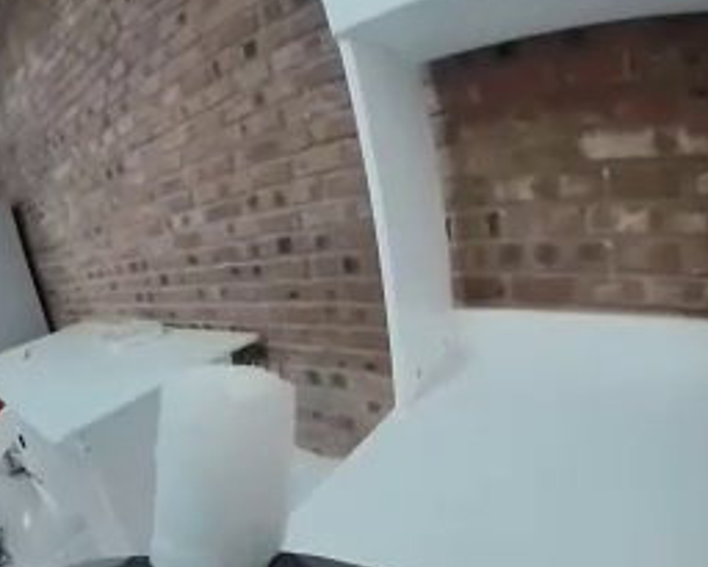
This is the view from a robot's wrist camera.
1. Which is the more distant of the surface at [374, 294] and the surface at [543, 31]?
surface at [374, 294]
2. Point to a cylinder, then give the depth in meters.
[222, 490], 0.08 m
